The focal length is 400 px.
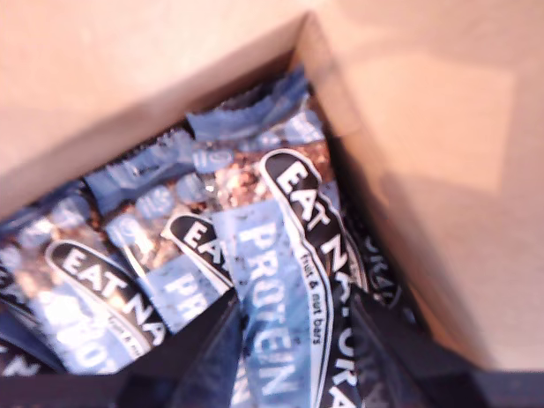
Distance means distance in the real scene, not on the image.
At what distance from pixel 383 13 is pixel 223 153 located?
0.06 m

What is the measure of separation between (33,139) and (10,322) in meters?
0.10

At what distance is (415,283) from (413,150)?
52mm

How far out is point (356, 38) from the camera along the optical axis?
0.273 feet

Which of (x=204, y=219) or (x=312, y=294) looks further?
(x=204, y=219)

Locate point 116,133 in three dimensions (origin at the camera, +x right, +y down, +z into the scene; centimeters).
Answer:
(-4.0, -1.8, 10.6)

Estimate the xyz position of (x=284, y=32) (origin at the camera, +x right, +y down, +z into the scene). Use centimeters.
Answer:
(0.3, -3.9, 9.0)

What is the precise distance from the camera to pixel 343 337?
0.12 m

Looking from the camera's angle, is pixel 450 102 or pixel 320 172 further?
pixel 320 172

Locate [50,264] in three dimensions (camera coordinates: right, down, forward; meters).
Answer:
(-0.079, 0.022, 0.144)

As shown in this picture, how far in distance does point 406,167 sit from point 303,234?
35 millimetres

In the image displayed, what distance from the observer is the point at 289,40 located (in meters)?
0.10

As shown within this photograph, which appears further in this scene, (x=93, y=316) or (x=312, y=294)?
(x=93, y=316)

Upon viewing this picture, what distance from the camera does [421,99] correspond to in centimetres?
7.9

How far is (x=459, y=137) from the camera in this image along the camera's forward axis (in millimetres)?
78

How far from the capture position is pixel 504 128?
0.07 meters

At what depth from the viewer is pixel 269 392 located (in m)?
0.12

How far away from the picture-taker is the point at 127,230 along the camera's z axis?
144 millimetres

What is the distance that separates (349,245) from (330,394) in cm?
4.4

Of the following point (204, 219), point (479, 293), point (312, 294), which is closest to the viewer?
point (479, 293)

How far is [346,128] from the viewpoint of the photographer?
10.4 centimetres

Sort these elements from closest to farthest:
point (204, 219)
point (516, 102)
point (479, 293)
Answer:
point (516, 102)
point (479, 293)
point (204, 219)

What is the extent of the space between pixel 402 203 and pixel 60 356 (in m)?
0.13
